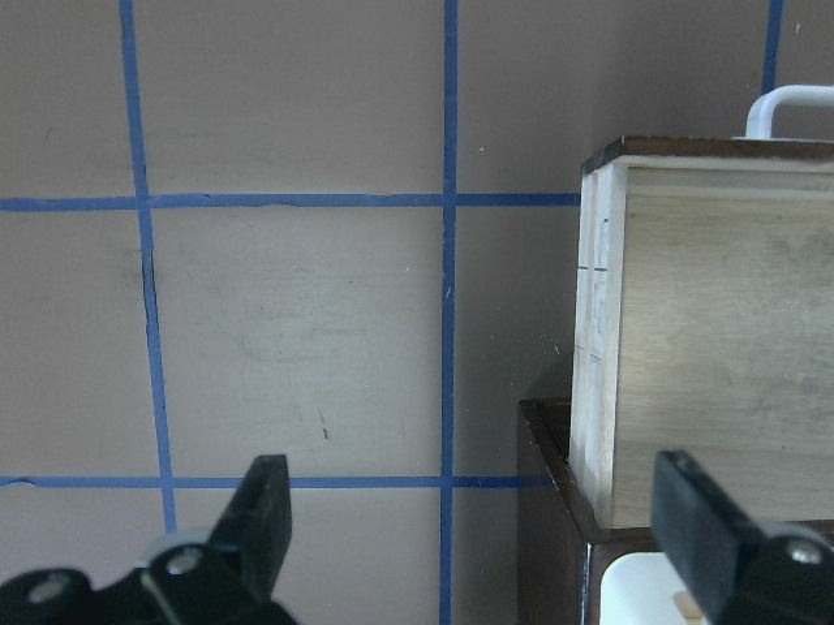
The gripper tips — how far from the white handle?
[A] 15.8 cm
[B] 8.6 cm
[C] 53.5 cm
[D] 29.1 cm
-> [D] 29.1 cm
